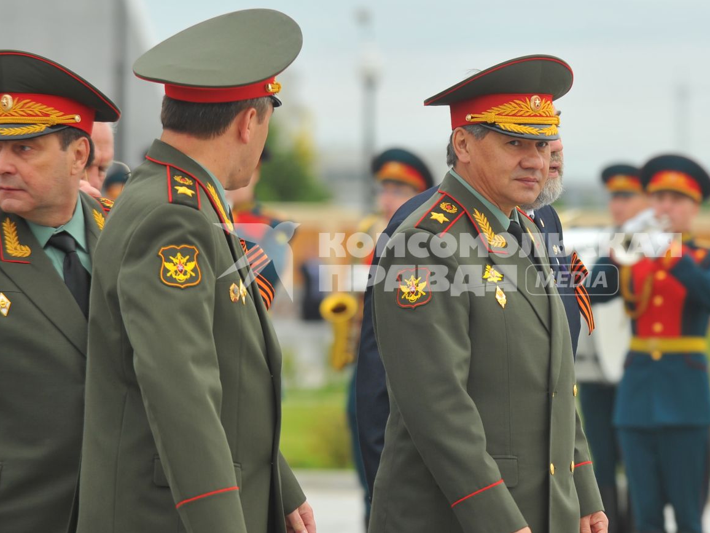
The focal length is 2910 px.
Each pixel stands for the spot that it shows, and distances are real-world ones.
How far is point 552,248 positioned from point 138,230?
8.41 feet

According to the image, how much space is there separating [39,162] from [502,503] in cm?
158

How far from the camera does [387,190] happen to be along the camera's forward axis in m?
16.9

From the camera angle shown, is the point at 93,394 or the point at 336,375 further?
the point at 336,375

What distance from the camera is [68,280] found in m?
7.67

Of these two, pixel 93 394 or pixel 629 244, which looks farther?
pixel 629 244

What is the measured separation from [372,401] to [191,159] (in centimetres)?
228

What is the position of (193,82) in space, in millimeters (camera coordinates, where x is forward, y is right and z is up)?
(6471, -359, 409)

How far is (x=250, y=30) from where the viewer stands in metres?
6.81

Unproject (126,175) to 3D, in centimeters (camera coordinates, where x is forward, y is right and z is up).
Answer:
(1614, -127, 50)

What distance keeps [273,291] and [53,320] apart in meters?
0.89

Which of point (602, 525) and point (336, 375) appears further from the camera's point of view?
point (336, 375)

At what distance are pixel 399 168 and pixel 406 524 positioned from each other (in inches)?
376

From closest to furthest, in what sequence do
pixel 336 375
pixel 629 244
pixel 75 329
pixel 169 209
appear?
1. pixel 169 209
2. pixel 75 329
3. pixel 629 244
4. pixel 336 375

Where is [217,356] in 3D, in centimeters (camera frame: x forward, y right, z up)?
(644, -30, -20)

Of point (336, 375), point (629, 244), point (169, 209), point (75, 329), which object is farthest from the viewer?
point (336, 375)

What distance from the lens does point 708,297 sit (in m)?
14.3

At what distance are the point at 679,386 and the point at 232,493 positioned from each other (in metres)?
8.30

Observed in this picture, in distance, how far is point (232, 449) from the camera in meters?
6.45

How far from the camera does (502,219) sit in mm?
7706

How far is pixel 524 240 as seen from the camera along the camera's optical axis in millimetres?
7829

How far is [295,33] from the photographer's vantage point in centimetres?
680

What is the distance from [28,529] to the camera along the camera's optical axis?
7.26 metres
